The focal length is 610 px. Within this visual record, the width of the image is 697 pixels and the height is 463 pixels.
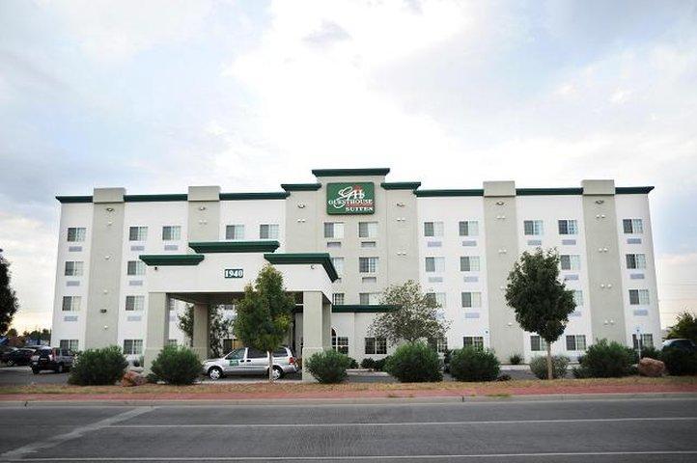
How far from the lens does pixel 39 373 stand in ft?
134

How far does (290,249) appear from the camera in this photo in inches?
2094

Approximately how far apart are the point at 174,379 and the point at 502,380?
12898 mm

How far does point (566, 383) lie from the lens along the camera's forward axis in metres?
21.7

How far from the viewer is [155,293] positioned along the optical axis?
2938cm

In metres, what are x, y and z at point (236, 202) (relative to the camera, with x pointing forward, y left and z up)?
(54.72, 10.12, 2.65)

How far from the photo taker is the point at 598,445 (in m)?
10.8

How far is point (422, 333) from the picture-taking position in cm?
4444

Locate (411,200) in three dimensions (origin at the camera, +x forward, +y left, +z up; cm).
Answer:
(5381, -559, 278)

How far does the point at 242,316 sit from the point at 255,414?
8.95 metres

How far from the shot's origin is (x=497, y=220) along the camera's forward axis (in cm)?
5325

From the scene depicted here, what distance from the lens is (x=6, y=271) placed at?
47.8 m

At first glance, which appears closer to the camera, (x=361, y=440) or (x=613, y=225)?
(x=361, y=440)

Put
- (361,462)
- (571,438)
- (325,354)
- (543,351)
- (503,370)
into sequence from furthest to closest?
(543,351) → (503,370) → (325,354) → (571,438) → (361,462)

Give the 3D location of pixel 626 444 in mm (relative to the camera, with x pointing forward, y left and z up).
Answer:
(10812, -4933, -3783)

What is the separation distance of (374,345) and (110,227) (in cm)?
2615

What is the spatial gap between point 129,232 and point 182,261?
27856 mm

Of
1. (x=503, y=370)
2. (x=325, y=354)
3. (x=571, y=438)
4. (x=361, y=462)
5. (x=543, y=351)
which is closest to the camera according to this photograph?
(x=361, y=462)

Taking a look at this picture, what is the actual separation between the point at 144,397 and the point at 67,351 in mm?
27030

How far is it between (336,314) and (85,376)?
2643cm

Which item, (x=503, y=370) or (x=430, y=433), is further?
(x=503, y=370)

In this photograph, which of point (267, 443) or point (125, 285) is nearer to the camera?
point (267, 443)

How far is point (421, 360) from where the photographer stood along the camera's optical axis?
23.9 meters
